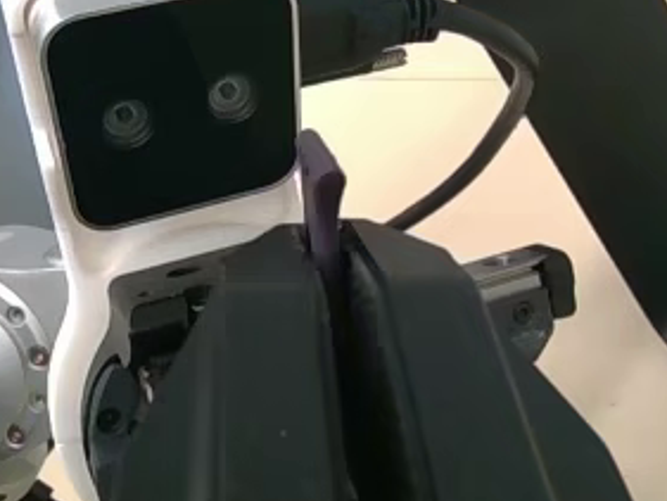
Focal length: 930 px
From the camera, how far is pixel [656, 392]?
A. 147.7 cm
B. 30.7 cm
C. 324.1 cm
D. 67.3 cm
B

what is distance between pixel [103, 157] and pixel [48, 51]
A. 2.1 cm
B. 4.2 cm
A

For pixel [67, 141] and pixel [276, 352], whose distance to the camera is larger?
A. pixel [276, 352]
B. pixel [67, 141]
B

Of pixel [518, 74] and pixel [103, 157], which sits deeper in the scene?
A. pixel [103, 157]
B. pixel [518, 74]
B

